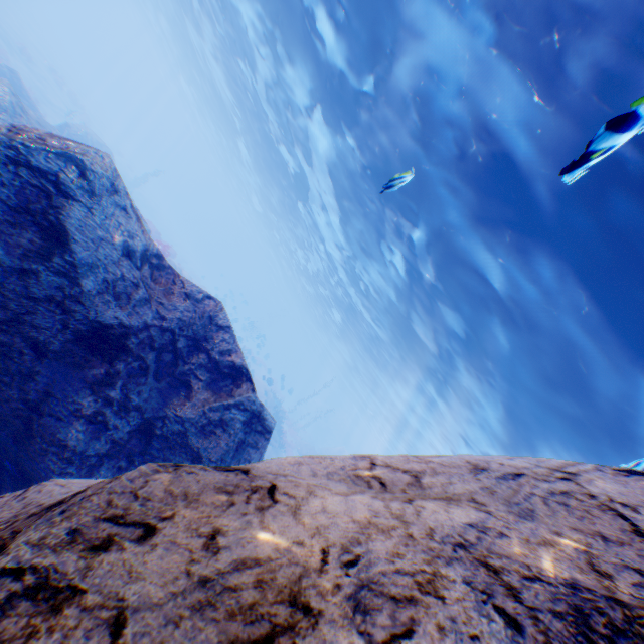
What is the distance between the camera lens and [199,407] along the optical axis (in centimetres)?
473

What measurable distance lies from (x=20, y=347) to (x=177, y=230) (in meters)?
64.2

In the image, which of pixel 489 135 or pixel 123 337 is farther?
pixel 489 135

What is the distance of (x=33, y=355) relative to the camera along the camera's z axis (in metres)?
3.67

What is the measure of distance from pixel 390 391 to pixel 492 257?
22290 mm

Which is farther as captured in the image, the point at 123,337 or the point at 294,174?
the point at 294,174

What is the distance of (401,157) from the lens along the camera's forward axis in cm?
1075

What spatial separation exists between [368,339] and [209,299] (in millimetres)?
22663

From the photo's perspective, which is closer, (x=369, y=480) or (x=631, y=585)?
(x=631, y=585)

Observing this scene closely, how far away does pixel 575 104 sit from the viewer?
5.68 m

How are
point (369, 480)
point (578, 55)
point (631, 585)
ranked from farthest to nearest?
point (578, 55) → point (369, 480) → point (631, 585)

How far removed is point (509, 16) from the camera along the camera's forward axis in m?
5.88

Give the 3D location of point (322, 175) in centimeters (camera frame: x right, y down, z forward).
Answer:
(3, -806, 1772)

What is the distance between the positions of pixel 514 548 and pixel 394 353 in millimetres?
21928

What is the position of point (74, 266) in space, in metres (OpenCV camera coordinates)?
(-2.77, -0.63, 3.61)

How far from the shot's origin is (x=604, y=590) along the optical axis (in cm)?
118

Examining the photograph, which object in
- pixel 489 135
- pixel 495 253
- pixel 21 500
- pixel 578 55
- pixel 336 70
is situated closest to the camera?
pixel 21 500

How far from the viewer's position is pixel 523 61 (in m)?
6.06

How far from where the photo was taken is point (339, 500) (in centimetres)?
146

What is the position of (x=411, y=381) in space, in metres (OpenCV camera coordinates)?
(6.30, 4.23, 22.77)

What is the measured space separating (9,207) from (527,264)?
9977 millimetres

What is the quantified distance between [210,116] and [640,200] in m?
46.1

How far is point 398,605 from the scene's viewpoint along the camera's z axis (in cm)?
99
